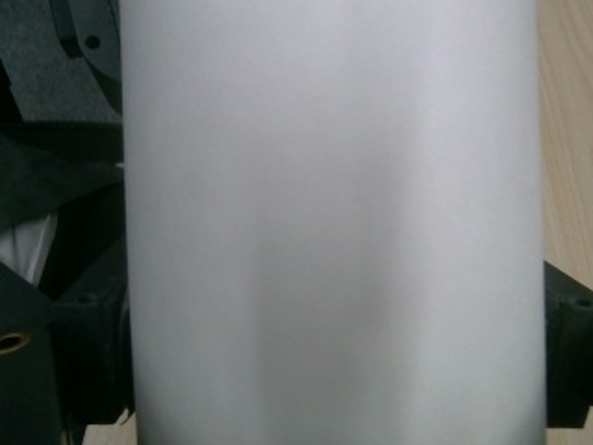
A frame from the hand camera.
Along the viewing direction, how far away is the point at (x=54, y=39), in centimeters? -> Roughly 101.1 cm.
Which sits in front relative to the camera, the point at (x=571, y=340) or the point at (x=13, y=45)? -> The point at (x=571, y=340).
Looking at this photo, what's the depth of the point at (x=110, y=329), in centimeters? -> Roughly 6.5 cm.
